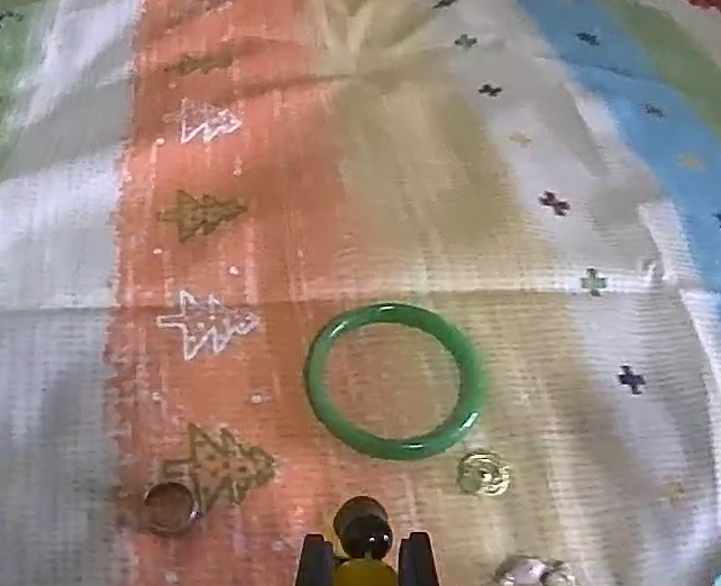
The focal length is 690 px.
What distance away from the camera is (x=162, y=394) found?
0.26 m

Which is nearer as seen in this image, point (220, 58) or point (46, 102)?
point (46, 102)

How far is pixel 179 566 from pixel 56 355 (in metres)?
0.10

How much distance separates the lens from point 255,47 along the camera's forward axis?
0.43 meters

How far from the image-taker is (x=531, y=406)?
0.955ft

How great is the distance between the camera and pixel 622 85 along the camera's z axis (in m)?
0.51

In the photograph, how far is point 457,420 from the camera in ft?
0.90

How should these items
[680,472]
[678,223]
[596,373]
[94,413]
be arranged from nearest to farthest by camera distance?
[94,413] < [680,472] < [596,373] < [678,223]

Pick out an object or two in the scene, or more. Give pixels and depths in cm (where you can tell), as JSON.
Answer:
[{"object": "green bangle", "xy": [392, 382]}, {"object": "metal ring", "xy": [170, 507]}, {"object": "small gold ornament", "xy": [484, 473], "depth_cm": 26.5}]

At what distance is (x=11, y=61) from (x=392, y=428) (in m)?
0.33

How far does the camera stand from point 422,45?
47.5 cm

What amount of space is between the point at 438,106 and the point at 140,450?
28.5 cm

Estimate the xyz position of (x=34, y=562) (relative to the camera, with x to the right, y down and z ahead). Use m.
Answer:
(-0.113, 0.089, 0.205)

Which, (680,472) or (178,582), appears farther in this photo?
(680,472)

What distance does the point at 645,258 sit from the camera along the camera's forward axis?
0.37 metres

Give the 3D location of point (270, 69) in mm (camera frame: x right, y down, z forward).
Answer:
(-57, -143, 421)

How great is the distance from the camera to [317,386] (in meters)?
0.28

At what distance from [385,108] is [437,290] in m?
0.15
